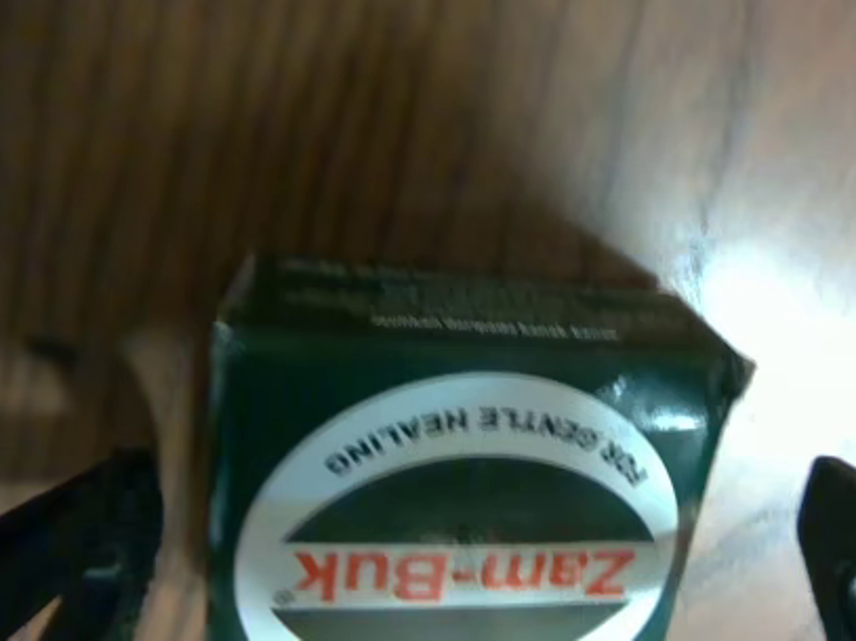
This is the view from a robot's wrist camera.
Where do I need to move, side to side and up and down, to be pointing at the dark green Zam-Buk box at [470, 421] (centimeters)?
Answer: 0.1 cm to the left and 2.2 cm up to line up with the dark green Zam-Buk box.
